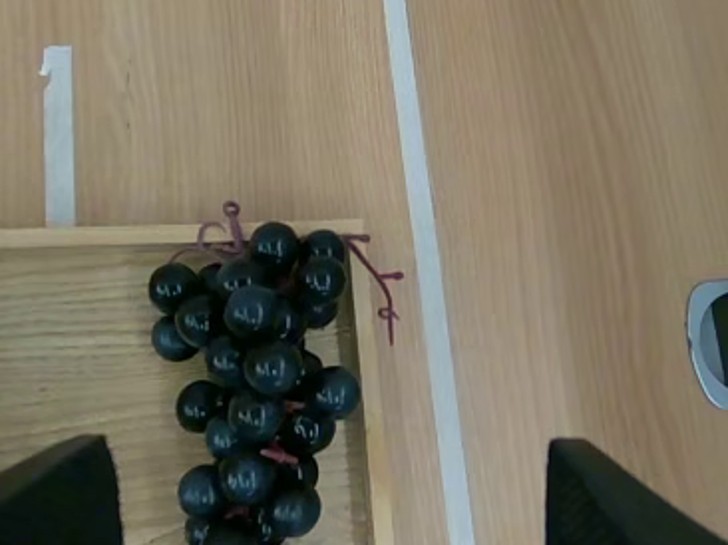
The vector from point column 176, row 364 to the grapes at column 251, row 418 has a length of 63 mm.
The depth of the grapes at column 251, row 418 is 288 mm.
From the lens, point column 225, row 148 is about 369 mm away.
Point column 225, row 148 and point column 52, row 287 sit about 99 mm from each other.
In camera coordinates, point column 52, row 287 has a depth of 333 mm.
